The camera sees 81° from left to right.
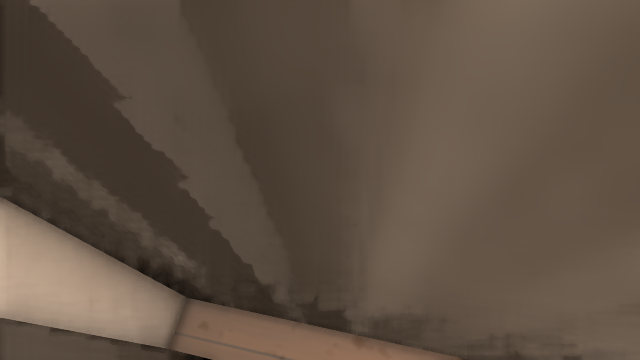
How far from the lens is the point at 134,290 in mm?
592

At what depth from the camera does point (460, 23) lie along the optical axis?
0.310 ft

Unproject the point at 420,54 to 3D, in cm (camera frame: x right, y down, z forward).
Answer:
(2.8, -3.5, 10.5)

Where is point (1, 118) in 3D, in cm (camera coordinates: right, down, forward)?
(-17.1, -3.3, 20.1)

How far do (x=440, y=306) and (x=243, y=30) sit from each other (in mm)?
341

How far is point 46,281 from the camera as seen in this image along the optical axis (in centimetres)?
42.2

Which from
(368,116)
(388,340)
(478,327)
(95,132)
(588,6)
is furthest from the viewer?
(388,340)

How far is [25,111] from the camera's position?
18.8 cm

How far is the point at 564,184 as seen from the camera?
0.478 feet

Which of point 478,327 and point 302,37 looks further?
point 478,327

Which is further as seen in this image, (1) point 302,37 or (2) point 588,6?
(1) point 302,37

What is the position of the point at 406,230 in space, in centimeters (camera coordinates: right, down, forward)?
(5.1, 3.0, 21.9)

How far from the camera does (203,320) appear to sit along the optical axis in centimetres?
76.0

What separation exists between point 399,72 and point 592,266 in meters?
0.18

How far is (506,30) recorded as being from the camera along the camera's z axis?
93mm

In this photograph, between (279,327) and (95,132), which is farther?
(279,327)

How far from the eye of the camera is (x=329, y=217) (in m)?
0.23

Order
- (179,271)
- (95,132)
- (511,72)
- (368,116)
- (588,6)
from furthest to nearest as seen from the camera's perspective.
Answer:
1. (179,271)
2. (95,132)
3. (368,116)
4. (511,72)
5. (588,6)

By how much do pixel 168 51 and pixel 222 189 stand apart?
0.357 ft

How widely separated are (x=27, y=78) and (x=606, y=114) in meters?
0.22

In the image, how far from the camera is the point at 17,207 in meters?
0.37

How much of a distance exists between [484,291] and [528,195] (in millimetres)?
164

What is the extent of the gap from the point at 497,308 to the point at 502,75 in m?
0.29
